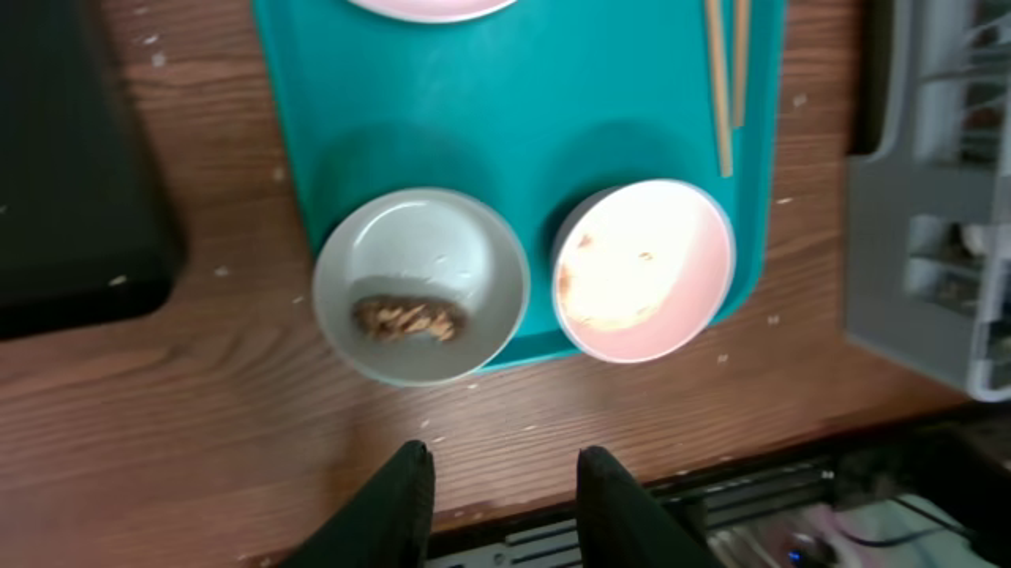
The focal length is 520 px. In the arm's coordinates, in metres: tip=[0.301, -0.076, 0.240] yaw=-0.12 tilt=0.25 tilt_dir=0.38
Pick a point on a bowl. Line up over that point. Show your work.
Bowl: at (422, 245)
Where the gripper would land: (421, 214)
Error right in the picture ≈ -0.001 m
Error up in the picture ≈ -0.020 m
Picture right, in the arm's axes = (cos(yaw), sin(yaw)) = (cos(-0.12), sin(-0.12)) = (0.993, -0.120)
Picture up, in the arm's axes = (-sin(yaw), cos(yaw)) = (0.120, 0.993)
Move = error right · picture right + error up · picture up = -0.001 · (0.993, -0.120) + (-0.020) · (0.120, 0.993) = (-0.003, -0.020) m
New position = tip + move = (0.301, -0.076) + (-0.003, -0.020) = (0.298, -0.096) m
Length of the move = √((-0.003)² + (-0.020)²) = 0.02022 m
Lined up already (within 0.02 m)? 0.02022 ≥ 0.02, so no
